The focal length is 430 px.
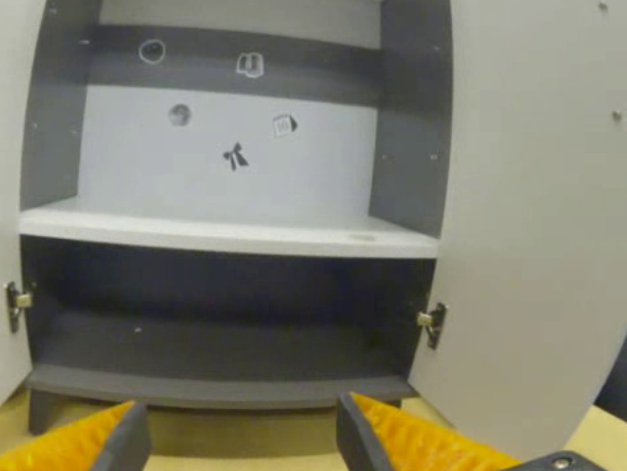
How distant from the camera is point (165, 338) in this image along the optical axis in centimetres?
55.3

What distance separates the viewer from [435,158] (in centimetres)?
51.2

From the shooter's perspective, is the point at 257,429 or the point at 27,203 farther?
the point at 257,429

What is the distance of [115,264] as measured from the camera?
2.019ft

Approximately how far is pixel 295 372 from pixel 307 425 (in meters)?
0.138

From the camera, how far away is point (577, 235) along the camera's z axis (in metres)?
0.290

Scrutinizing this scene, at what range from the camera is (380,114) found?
2.285 feet

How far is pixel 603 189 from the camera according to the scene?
0.867 ft

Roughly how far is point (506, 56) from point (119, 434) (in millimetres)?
439

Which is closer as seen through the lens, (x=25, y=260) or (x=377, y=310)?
(x=25, y=260)

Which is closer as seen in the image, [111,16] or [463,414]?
[463,414]

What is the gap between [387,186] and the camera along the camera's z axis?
0.663 m

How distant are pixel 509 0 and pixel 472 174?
21.1 centimetres

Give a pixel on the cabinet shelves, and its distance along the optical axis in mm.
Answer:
[228,234], 421 mm

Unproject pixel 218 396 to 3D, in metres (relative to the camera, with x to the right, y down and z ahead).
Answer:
(-0.101, 0.210, 0.439)

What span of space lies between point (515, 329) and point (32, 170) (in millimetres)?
541

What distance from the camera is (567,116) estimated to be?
0.956ft

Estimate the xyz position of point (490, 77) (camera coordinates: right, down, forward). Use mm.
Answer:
(188, -175, 377)
